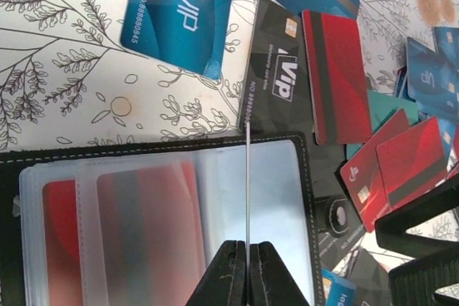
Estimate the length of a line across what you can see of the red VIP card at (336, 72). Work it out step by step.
Actual size ≈ 8.7 cm
Edge pixels: (330, 15), (344, 143)
Size in the image = sqrt((344 - 330)^2 + (143 - 15)^2) = 129 px
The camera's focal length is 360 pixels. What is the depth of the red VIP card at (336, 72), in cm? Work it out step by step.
Depth = focal length * actual size / size in the image = 360 * 8.7 / 129 = 24.3 cm
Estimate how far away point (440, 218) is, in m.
0.306
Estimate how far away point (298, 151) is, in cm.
20.8
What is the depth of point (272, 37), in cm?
21.5
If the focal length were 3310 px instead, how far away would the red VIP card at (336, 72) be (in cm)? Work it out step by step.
Depth = focal length * actual size / size in the image = 3310 * 8.7 / 129 = 223.2 cm
